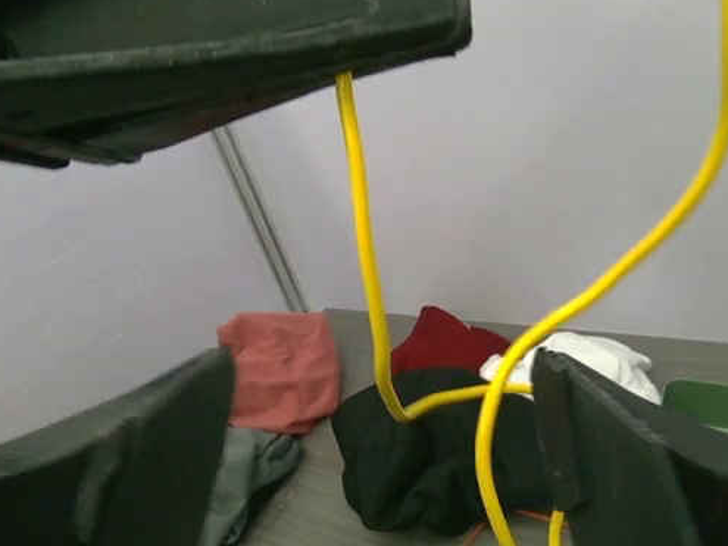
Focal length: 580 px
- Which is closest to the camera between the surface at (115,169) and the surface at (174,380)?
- the surface at (174,380)
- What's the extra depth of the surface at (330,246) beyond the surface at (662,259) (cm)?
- approx. 32.3 centimetres
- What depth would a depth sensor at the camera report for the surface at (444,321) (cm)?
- approx. 78.4 centimetres
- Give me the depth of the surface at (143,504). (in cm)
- approx. 9.8 centimetres
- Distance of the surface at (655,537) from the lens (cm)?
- approx. 8.1 centimetres
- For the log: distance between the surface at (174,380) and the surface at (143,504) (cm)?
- approx. 2.6 centimetres
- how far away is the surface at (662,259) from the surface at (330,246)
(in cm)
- approx. 51.5 centimetres
